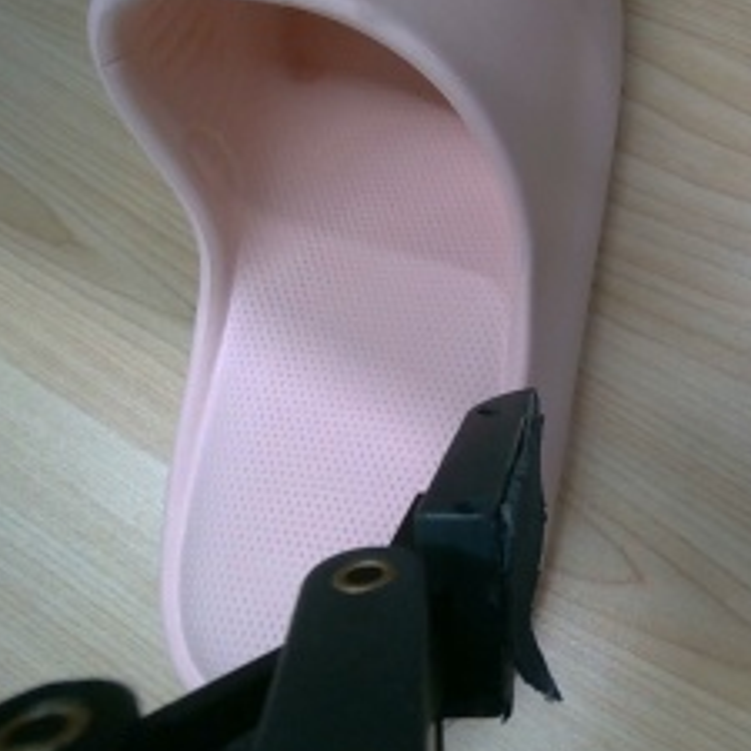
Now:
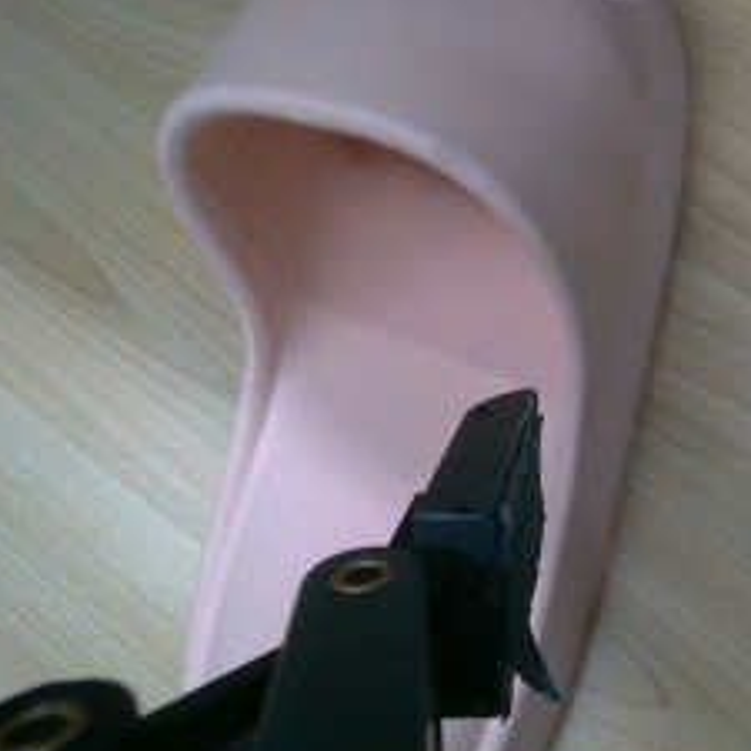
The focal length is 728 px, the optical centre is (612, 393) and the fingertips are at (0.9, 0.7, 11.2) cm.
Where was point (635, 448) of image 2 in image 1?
[591, 338]
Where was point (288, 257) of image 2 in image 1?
[236, 166]
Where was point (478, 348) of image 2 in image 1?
[430, 244]
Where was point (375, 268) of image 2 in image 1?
[325, 176]
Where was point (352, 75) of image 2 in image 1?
out of view
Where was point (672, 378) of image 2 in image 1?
[624, 269]
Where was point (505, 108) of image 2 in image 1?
out of view
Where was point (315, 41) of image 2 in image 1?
out of view
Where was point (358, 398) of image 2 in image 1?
[315, 303]
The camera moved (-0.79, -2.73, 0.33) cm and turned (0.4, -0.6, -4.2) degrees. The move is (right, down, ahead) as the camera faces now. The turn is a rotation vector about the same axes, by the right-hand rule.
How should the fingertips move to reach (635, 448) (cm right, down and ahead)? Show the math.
In image 1: (591, 338)
Lens distortion: small
Without the rotation = (591, 338) rotated by (-0.4, 0.6, 4.2) degrees = (603, 342)
Disparity in y = 342 − 448 = -106 px
Pixels from centre = 342 − 393 = -51 px
Depth = (focal length × move down − pixels from centre × move ahead) ÷ disparity = (728 × (-2.73) − (-51) × 0.33) ÷ (-106) = (-1987.44 − (-16.83)) ÷ (-106) = -1970.61 ÷ (-106) = 18.6 cm
Right of the camera = (x − centre x) × depth ÷ focal length = (635 − 612) × 18.6 ÷ 728 = 0.6 cm
Down from the camera = (y − centre y) × depth ÷ focal length = (448 − 393) × 18.6 ÷ 728 = 1.4 cm
From the fingertips = (right, down, depth) − fingertips = (0.6, 1.4, 18.6) − (0.9, 0.7, 11.2) = (-0.3, 0.7, 7.4) cm
If I closed now, would that point be between the fingertips? no
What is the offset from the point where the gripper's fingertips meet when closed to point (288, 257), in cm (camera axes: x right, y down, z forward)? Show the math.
In image 1: (236, 166)
Lens distortion: small
Without the rotation = (236, 166) rotated by (-0.4, 0.6, 4.2) degrees = (264, 146)
Disparity in y = 146 − 257 = -111 px
Pixels from centre = 146 − 393 = -247 px
Depth = (focal length × move down − pixels from centre × move ahead) ÷ disparity = (728 × (-2.73) − (-247) × 0.33) ÷ (-111) = (-1987.44 − (-81.51)) ÷ (-111) = -1905.93 ÷ (-111) = 17.2 cm
Right of the camera = (x − centre x) × depth ÷ focal length = (288 − 612) × 17.2 ÷ 728 = -7.7 cm
Down from the camera = (y − centre y) × depth ÷ focal length = (257 − 393) × 17.2 ÷ 728 = -3.2 cm
From the fingertips = (right, down, depth) − fingertips = (-7.7, -3.2, 17.2) − (0.9, 0.7, 11.2) = (-8.6, -3.9, 6.0) cm
If I closed now, would that point be between the fingertips? no
